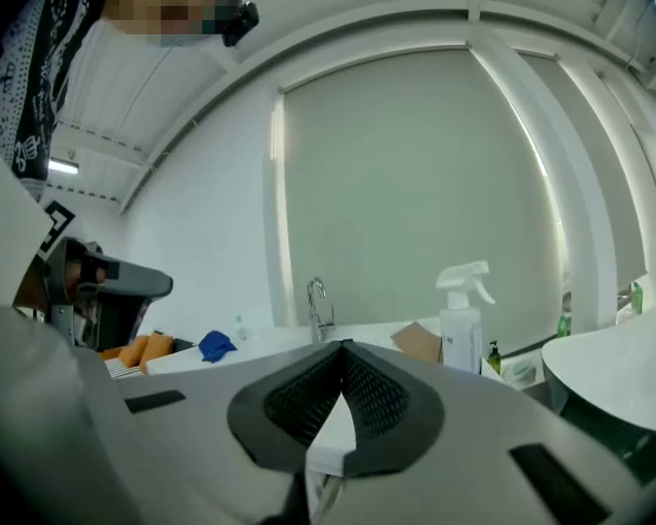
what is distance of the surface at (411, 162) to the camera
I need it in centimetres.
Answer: Seen from the camera, the surface at (411, 162) lies at a depth of 76cm.
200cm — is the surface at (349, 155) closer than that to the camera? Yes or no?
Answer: Yes
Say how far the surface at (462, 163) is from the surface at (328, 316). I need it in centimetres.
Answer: Straight-line distance, the surface at (462, 163) to the surface at (328, 316): 106cm.
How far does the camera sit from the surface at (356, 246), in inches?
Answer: Seen from the camera, the surface at (356, 246) lies at a depth of 34in.
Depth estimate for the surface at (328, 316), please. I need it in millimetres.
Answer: The distance from the camera to the surface at (328, 316) is 913mm.
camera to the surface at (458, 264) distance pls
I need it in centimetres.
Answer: Looking through the camera, the surface at (458, 264) is about 69cm away.
